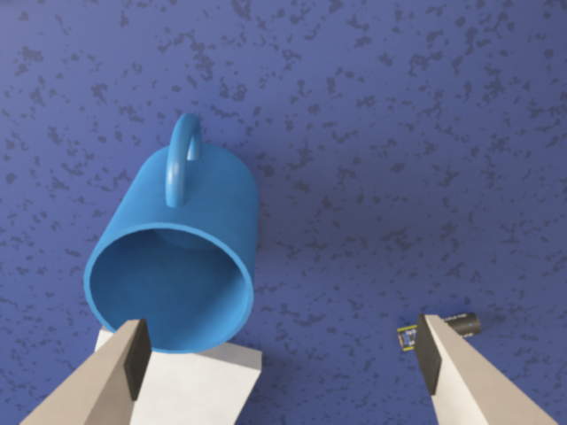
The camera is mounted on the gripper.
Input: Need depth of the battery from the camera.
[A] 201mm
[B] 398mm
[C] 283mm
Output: B
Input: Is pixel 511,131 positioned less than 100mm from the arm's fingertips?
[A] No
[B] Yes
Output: A
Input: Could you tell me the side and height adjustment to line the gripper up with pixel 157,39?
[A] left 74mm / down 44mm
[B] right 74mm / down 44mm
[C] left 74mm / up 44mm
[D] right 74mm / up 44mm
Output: C
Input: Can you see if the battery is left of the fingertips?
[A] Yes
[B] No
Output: B
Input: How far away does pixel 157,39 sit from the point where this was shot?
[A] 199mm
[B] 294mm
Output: B
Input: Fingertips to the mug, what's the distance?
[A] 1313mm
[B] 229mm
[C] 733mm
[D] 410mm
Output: B
